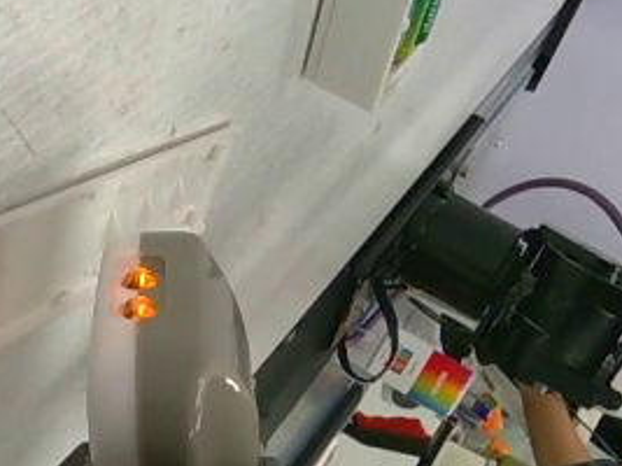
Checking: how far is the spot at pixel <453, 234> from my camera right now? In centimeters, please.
55.0 cm.
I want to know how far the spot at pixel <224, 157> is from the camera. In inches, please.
8.4 in.
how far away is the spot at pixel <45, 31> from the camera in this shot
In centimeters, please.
13.0 cm.
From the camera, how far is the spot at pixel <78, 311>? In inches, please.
7.4 in.
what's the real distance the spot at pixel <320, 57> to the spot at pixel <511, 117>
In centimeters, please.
64.0 cm.
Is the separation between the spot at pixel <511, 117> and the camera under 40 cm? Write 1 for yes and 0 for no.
0
